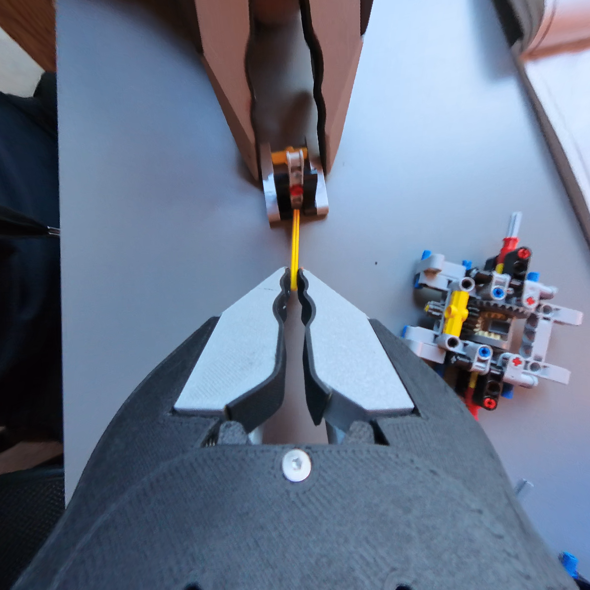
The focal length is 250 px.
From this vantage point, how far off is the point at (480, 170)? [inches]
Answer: 6.6in
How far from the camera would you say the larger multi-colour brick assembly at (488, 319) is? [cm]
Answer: 13.7cm
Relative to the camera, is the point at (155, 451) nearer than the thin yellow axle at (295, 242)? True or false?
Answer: true
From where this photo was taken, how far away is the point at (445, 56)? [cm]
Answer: 17.8cm
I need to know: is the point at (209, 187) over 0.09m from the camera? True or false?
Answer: true
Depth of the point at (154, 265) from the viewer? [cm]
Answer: 16.4cm
